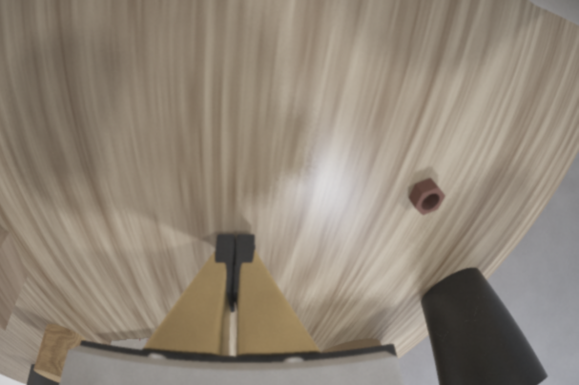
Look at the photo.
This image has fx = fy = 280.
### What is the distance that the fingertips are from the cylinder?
7.4 inches.

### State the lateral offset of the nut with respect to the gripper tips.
Right 3.2 inches.

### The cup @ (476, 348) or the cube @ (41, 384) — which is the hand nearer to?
The cup.

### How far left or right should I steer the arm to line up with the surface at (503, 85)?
Right 4.0 inches.

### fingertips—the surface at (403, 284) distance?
4.2 inches.

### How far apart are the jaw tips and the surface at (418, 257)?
3.8 inches.

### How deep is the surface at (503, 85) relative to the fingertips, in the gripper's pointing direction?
0.3 inches.

